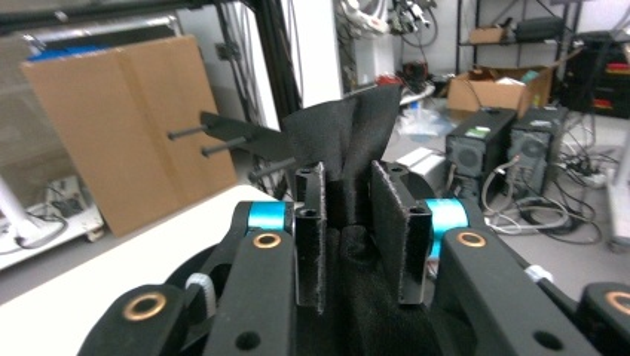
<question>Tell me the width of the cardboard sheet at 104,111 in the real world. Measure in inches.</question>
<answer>28.6 inches</answer>
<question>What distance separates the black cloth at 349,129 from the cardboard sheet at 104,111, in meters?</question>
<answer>1.714 meters</answer>
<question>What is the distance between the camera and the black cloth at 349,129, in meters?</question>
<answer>0.110 meters</answer>
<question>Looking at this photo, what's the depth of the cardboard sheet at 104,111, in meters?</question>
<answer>1.484 meters</answer>
